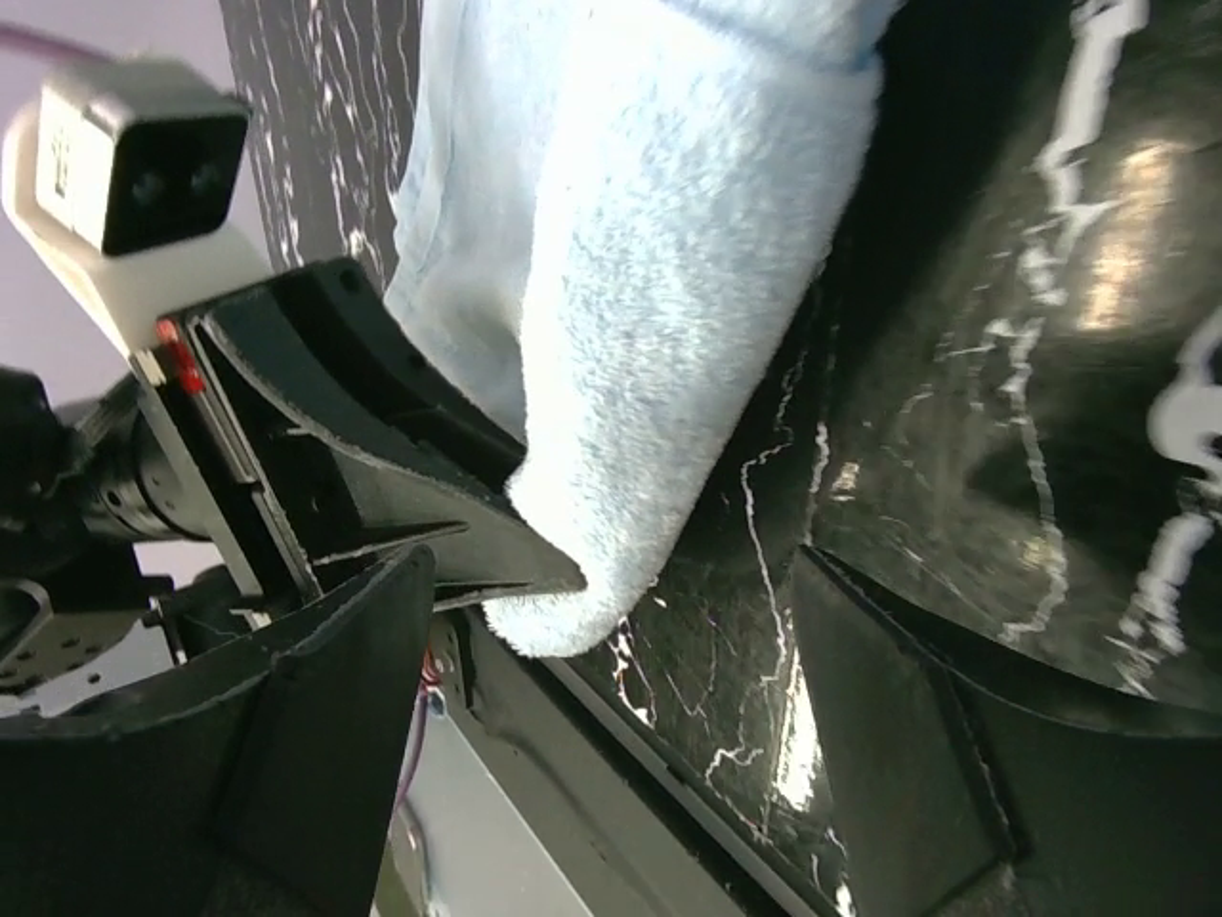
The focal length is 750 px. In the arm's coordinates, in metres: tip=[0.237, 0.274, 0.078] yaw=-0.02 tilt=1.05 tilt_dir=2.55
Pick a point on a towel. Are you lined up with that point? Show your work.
Towel: at (631, 180)
Where the gripper would land, going straight down: (836, 486)
Gap right in the image ≈ -0.010 m
Gap up in the image ≈ 0.072 m
Image right, in the arm's axes = (cos(yaw), sin(yaw)) = (cos(-0.02), sin(-0.02)) = (1.000, -0.020)
Image up, in the arm's axes = (-sin(yaw), cos(yaw)) = (0.020, 1.000)
Move = gap right × image right + gap up × image up = -0.010 × (1.000, -0.020) + 0.072 × (0.020, 1.000) = (-0.009, 0.072) m
Goal = tip + move = (0.237, 0.274) + (-0.009, 0.072) = (0.228, 0.346) m
Distance to move = √((-0.009)² + 0.072²) = 0.073 m
Lined up (within 0.02 m)? 0.073 ≥ 0.02, so no
